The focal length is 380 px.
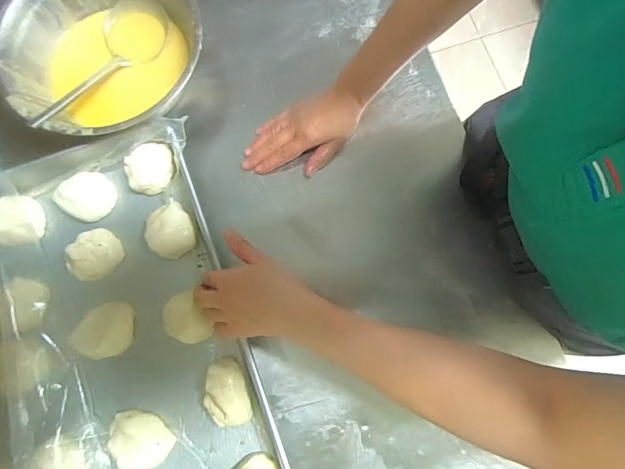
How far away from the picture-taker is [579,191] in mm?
205

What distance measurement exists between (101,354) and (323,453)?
28.8 cm

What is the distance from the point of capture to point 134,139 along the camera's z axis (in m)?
0.475

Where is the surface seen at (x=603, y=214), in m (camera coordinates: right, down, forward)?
(0.147, -0.010, 0.192)

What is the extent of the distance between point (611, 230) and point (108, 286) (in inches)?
19.50

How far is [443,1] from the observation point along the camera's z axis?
394 millimetres

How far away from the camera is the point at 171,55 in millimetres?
527

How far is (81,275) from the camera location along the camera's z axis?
456 millimetres

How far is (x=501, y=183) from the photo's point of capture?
39.9 centimetres

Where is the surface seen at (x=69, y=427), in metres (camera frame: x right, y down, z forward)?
(-0.273, 0.216, 0.426)

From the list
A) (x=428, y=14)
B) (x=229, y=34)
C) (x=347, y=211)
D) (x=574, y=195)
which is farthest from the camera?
(x=229, y=34)

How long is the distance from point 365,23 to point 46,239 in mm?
529

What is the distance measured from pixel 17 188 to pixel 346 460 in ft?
1.726

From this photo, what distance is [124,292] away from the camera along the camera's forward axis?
0.475m

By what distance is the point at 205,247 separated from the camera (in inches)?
18.64

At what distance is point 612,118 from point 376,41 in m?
0.308

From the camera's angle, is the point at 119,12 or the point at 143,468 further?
the point at 119,12

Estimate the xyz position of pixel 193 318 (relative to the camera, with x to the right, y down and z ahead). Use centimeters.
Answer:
(-14.1, 10.0, 45.1)

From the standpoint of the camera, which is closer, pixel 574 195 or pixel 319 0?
pixel 574 195

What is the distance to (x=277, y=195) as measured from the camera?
19.88 inches

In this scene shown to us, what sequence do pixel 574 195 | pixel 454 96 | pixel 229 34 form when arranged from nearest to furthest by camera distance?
pixel 574 195
pixel 229 34
pixel 454 96

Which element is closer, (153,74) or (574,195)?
(574,195)

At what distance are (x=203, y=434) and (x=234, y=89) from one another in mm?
453
